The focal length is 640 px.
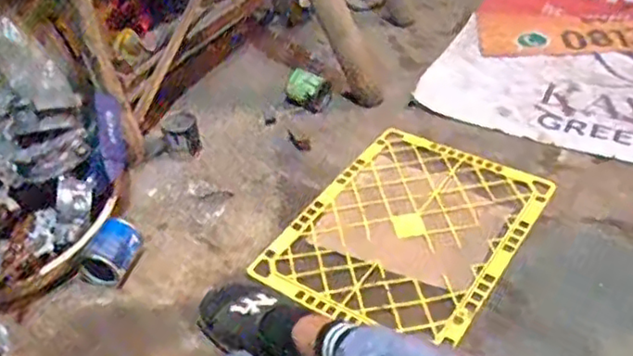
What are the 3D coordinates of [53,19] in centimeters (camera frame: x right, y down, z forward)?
(-43.9, -26.5, 106.0)

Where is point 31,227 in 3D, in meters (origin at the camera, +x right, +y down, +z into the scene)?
(-0.443, 0.077, 0.989)

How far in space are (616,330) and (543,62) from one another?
0.646 meters

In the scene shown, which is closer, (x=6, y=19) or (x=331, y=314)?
(x=331, y=314)

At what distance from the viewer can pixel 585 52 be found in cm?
134.6

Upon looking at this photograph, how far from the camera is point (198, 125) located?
1215mm

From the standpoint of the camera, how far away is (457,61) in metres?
1.351

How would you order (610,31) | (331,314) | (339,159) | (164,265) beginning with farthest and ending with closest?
(610,31) → (339,159) → (164,265) → (331,314)

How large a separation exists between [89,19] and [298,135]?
0.412m

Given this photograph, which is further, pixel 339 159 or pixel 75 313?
pixel 339 159

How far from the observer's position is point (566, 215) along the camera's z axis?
102.1 centimetres

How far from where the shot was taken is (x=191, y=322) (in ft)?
2.965

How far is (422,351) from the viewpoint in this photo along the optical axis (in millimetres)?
601

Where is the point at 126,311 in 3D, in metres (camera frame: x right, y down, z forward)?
(-0.279, 0.197, 0.933)

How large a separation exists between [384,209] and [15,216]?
58.0 centimetres

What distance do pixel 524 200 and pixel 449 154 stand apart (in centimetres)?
16.4

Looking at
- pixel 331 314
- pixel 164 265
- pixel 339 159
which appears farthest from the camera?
pixel 339 159

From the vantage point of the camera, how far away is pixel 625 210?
40.66 inches

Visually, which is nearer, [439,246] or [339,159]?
[439,246]

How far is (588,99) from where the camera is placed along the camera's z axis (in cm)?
121.3

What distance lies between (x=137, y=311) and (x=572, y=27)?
3.597ft

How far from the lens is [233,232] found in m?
1.035

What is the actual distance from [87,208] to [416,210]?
516 mm
